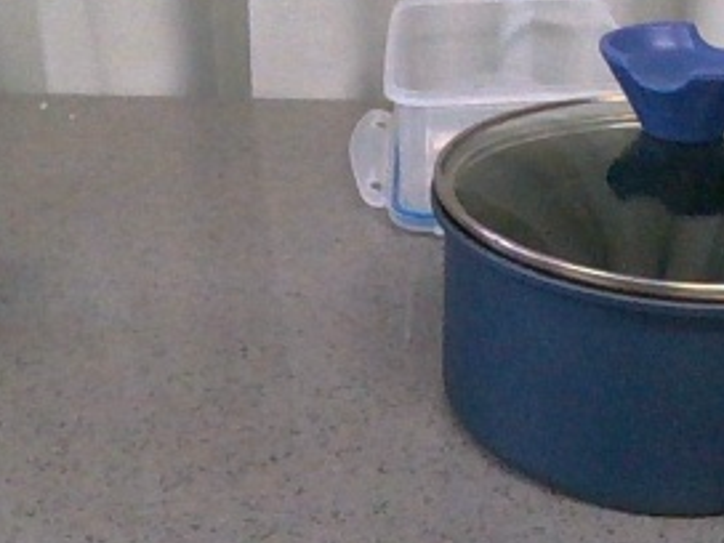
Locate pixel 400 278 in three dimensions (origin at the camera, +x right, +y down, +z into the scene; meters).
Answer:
(0.019, 0.004, 0.506)

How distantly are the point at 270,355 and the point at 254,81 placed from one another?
0.357 metres

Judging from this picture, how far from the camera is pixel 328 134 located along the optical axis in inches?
26.99

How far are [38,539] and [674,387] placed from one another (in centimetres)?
20.9

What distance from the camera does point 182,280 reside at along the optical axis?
0.509 meters

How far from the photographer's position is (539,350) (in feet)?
1.087

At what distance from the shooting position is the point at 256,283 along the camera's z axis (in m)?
0.504

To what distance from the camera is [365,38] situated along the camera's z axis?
740mm

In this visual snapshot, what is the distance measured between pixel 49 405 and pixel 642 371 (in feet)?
0.754

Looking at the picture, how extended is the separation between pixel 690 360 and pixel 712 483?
5.1cm

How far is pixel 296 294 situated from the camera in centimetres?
49.4

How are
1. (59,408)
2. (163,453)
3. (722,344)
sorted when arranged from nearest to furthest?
(722,344) < (163,453) < (59,408)

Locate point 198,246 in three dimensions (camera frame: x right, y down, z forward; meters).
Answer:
(-0.082, -0.012, 0.542)

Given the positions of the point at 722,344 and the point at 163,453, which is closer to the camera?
the point at 722,344

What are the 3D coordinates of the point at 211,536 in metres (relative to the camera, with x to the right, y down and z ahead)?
(-0.049, 0.086, 0.342)

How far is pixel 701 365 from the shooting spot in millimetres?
308

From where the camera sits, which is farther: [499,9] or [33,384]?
[499,9]

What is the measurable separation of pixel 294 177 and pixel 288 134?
72 millimetres

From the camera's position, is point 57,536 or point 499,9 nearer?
point 57,536

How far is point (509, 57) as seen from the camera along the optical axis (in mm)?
722

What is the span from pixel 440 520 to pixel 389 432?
0.054 meters

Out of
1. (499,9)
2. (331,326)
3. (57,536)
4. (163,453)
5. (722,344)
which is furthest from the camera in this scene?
(499,9)

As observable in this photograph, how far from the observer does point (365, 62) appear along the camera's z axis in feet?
2.453
